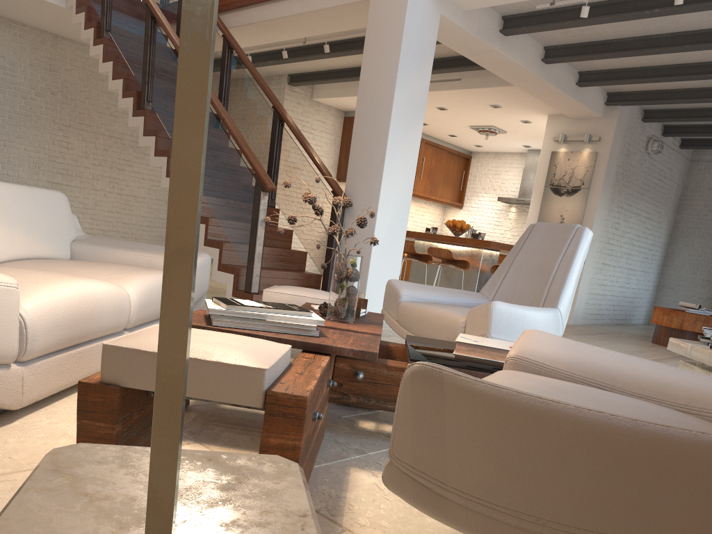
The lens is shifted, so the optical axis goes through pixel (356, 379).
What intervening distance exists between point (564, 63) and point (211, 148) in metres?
4.32

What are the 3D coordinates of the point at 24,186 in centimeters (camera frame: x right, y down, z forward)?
(-166, -97, 305)

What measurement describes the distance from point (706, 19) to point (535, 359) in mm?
5424

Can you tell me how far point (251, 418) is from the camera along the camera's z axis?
2357mm

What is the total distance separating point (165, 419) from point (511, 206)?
12.6m

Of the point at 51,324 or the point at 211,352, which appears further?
the point at 51,324

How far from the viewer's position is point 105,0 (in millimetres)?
6467

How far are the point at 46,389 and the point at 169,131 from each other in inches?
179

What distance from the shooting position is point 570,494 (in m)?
0.97

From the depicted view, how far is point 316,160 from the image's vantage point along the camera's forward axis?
5.73 metres

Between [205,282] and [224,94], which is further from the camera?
[224,94]

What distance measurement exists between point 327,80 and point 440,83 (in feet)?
5.68

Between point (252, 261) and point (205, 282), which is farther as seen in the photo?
point (252, 261)

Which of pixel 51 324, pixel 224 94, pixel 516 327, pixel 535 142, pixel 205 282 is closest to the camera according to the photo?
pixel 51 324

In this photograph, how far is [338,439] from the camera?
2263 millimetres

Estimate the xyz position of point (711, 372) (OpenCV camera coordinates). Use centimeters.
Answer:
(146, -3, 249)

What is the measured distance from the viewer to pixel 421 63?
209 inches

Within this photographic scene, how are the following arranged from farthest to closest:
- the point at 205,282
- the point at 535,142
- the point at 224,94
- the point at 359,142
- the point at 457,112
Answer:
the point at 535,142 → the point at 457,112 → the point at 224,94 → the point at 359,142 → the point at 205,282

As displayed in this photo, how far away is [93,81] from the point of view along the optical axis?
8.83 metres

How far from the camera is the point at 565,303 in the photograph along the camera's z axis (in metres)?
3.43

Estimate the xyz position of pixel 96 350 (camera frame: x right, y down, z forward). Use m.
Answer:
(-1.03, -0.12, 2.41)

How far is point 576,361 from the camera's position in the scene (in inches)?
68.1

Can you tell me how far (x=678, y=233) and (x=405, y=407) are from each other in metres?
11.3
